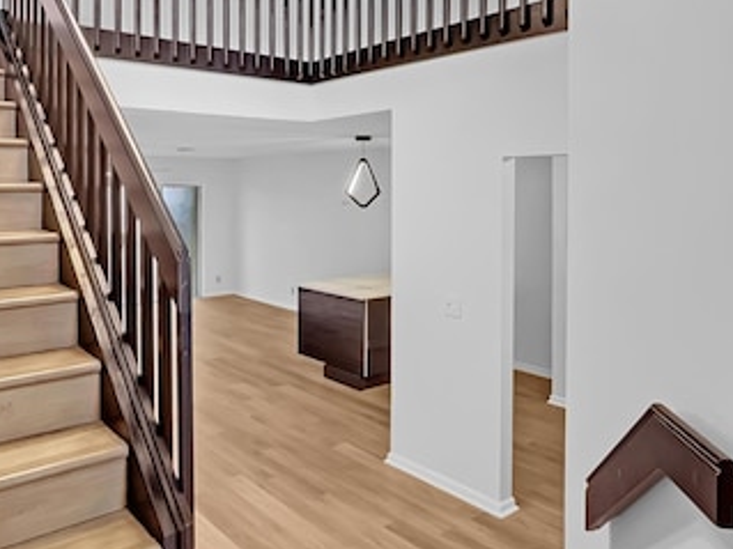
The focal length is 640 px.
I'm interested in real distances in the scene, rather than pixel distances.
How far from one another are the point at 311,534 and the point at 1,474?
76.7 inches

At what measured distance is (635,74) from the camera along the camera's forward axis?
5.19 ft

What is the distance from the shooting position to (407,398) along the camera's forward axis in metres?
4.06

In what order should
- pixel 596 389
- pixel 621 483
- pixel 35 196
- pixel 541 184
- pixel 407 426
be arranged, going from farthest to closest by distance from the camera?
pixel 541 184, pixel 407 426, pixel 35 196, pixel 596 389, pixel 621 483

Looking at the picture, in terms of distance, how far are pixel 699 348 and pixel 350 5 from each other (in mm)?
3655

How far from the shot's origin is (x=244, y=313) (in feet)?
28.3

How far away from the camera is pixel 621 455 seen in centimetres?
160

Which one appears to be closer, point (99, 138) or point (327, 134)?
point (99, 138)

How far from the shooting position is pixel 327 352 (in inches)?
233

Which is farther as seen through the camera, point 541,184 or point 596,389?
point 541,184

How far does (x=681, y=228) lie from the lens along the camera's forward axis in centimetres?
140

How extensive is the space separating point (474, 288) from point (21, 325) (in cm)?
234

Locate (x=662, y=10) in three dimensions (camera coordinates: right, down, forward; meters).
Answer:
(0.65, -0.59, 1.45)

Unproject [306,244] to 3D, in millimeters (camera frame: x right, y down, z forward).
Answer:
(-850, -430, 8559)

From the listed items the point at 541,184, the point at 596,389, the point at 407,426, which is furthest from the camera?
the point at 541,184

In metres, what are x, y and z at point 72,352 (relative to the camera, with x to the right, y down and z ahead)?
(-0.95, 0.25, 1.99)

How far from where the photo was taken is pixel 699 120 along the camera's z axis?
4.30 feet

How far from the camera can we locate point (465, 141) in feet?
11.4

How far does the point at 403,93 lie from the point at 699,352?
2781mm

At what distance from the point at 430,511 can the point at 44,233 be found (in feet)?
8.17

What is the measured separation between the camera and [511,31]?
316 cm

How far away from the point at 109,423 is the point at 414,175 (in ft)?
7.92

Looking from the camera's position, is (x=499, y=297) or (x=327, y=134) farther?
(x=327, y=134)
